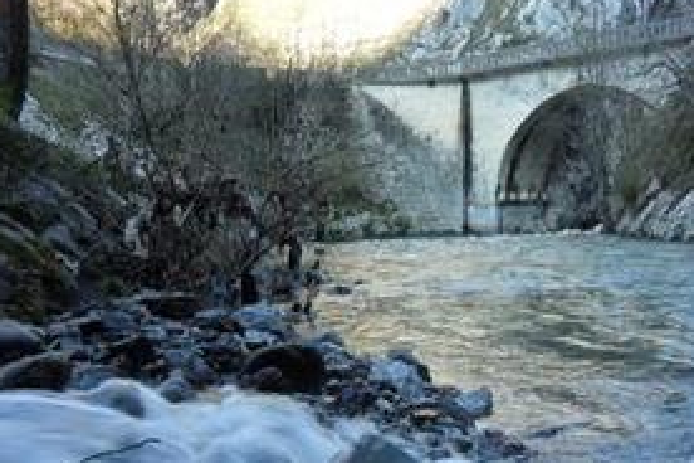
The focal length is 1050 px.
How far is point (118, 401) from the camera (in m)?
5.992
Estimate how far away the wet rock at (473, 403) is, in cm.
793.0
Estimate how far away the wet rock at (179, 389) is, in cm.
665.2
